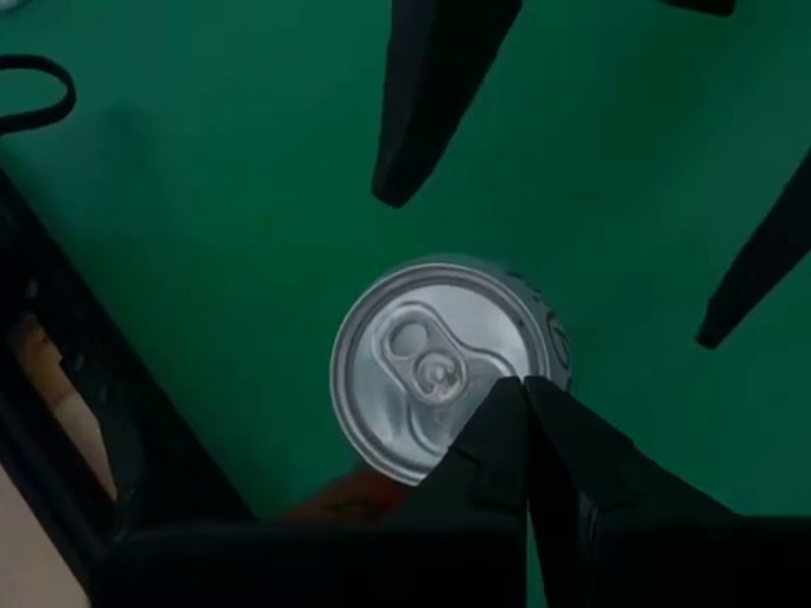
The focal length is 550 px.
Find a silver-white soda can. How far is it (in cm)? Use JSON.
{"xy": [428, 372], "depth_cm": 12.9}
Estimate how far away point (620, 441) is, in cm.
7.6
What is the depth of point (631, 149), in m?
0.253
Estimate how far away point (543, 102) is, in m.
0.259
